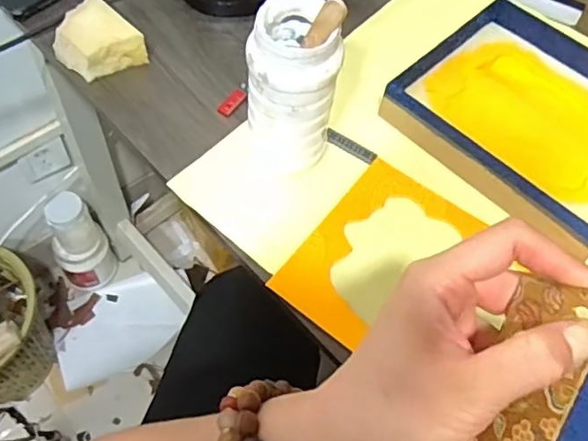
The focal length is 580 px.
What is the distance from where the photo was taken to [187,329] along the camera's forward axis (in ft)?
2.020

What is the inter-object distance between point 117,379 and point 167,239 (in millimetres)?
324

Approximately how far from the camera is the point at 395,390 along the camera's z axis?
246 mm

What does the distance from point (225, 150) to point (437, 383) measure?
39.5 centimetres

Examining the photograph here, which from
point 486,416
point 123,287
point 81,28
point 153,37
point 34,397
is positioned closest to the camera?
point 486,416

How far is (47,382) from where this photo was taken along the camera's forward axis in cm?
114.3

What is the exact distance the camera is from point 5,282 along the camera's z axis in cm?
102.9

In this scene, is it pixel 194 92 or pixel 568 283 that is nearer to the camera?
pixel 568 283

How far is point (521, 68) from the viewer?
652 mm

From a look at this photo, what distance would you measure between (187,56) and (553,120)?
0.398 meters

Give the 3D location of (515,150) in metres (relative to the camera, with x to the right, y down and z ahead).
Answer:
(0.221, -0.071, 0.608)

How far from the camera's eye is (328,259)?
0.541 meters

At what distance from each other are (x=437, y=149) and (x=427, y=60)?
0.107 meters

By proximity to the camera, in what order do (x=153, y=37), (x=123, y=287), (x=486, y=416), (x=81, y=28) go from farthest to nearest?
(x=123, y=287) → (x=153, y=37) → (x=81, y=28) → (x=486, y=416)

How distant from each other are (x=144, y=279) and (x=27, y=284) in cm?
26.9

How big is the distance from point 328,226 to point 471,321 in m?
0.280

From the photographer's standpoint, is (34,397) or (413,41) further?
(34,397)

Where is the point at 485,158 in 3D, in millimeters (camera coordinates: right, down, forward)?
(178, -58, 564)

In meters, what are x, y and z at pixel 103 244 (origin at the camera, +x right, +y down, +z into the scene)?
(-0.394, 0.050, 1.173)

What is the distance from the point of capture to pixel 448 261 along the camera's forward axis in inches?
10.32

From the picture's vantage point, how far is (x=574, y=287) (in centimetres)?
25.3

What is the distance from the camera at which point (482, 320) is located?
0.940 ft
